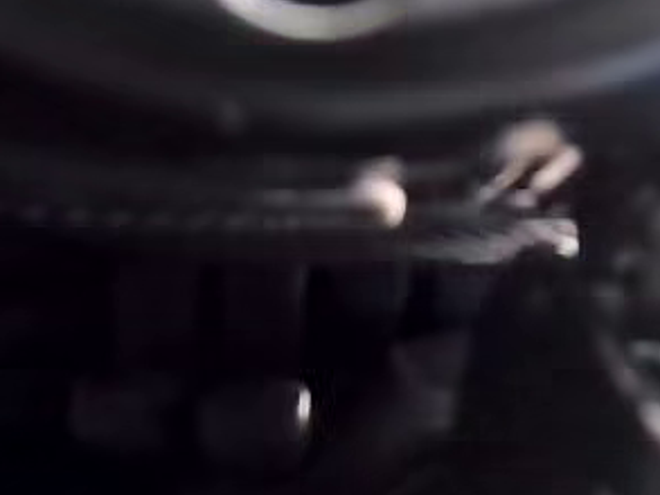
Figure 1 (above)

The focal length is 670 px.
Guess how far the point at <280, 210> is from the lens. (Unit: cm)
~6.2 cm.
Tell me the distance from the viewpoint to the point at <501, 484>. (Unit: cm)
~5.8 cm.
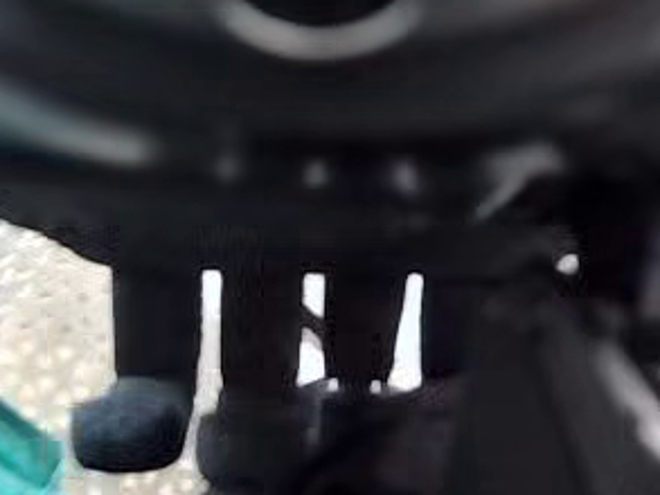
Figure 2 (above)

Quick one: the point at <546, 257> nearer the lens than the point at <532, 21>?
No.
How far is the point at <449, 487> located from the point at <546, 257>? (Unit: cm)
~2.4 cm.
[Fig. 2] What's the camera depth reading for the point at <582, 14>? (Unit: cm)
~4.6 cm.
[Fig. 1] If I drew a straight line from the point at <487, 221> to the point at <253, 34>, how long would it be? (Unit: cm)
~2.8 cm.
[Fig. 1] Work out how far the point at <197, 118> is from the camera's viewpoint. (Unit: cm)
~5.4 cm.
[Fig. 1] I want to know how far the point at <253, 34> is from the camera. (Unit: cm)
~5.1 cm.
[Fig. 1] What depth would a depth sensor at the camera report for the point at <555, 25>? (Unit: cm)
~4.9 cm.
